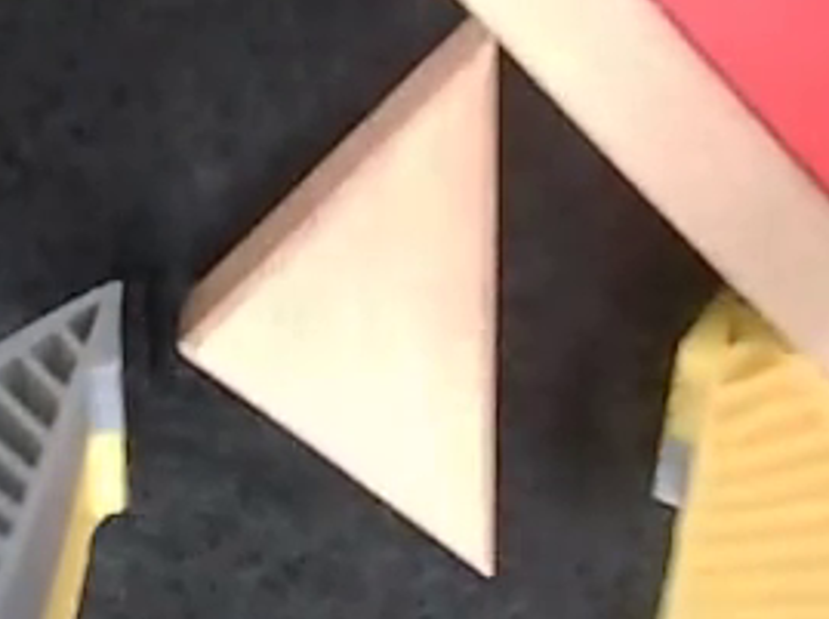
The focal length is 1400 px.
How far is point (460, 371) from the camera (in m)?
0.112
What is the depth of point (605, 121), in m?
0.100
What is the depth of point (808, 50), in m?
0.097
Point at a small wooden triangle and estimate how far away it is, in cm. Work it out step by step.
Position in the image: (383, 321)
Endpoints: (189, 297), (494, 297)
Size in pixels = 494 - 189 = 305 px
True size ~ 2.4 cm
Depth = focal length * true size / size in pixels = 1400 * 2.4 / 305 = 11.0 cm
